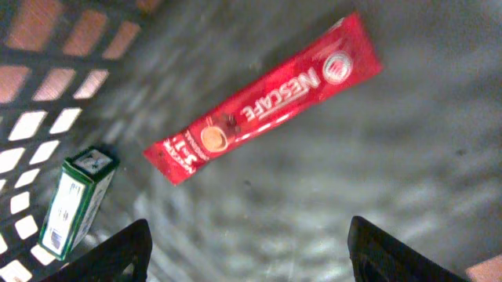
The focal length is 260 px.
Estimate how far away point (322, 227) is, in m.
0.18
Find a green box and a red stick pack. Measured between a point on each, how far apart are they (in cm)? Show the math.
Green box: at (88, 169), depth ≈ 17.7 cm
Red stick pack: at (337, 63), depth ≈ 13.6 cm
Offset across the image ≈ 17.2 cm
Depth offset = 17.7 - 13.6 = 4.1 cm
Total distance = √(offset across the image² + depth offset²) = √(17.2² + 4.1²) = 17.7 cm
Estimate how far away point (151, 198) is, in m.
0.21
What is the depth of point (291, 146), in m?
0.17
